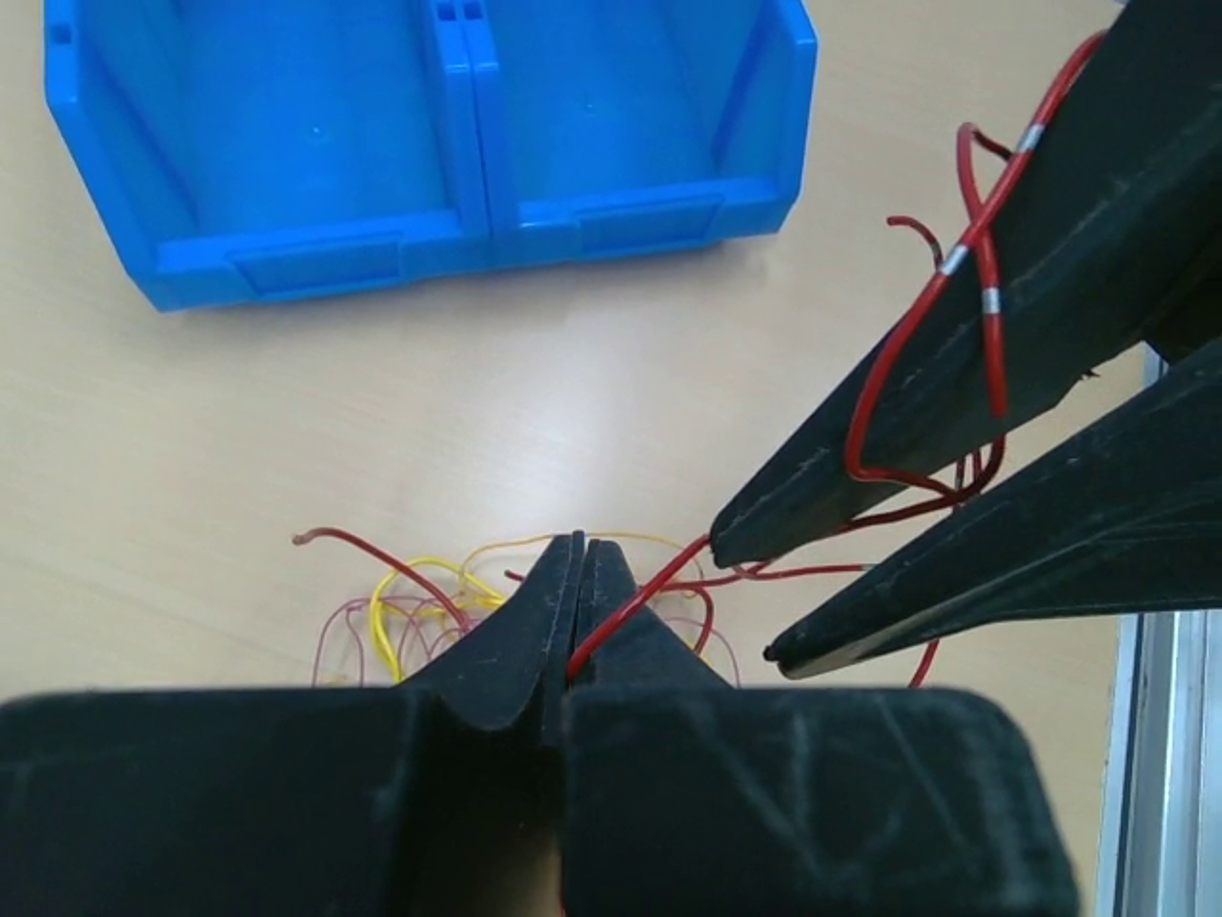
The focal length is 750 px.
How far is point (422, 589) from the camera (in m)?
0.334
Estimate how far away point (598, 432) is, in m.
0.370
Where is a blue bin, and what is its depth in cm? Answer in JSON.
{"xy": [270, 148], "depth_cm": 39.2}
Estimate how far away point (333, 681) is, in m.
0.318
